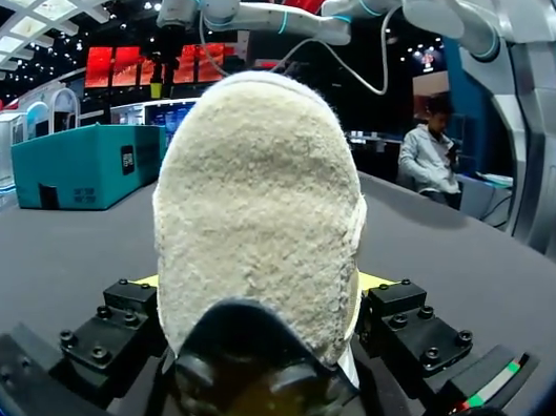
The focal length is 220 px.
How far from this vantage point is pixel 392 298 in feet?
0.216

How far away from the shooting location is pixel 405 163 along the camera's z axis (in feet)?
4.708

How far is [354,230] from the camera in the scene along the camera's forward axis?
0.061m

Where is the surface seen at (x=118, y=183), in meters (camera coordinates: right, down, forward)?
(-0.289, -0.039, 0.326)

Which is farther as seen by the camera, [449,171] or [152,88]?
[449,171]

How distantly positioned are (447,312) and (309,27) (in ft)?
2.411

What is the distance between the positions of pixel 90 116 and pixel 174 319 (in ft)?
19.483

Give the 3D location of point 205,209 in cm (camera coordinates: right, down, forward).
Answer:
(-1.9, 0.1, 5.6)

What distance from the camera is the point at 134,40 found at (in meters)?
3.196

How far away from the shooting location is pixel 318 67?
7.520 feet

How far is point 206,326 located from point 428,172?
5.460 feet

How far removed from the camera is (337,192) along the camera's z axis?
0.060m

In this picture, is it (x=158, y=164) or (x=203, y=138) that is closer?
(x=203, y=138)

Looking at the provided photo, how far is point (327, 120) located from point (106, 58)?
6091 millimetres

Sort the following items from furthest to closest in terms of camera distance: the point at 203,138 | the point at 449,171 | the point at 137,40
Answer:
the point at 137,40
the point at 449,171
the point at 203,138

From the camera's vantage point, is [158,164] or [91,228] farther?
[158,164]

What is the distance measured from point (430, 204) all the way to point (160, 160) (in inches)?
25.96

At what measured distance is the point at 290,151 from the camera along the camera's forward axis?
5.7 cm

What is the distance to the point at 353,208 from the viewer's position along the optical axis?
0.204 feet

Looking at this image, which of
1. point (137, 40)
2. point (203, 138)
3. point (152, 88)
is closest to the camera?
point (203, 138)

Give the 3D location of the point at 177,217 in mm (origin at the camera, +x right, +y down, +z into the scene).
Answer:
(-28, 3, 57)

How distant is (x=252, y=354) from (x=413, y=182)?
177.4 cm

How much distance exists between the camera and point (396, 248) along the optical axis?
0.210m
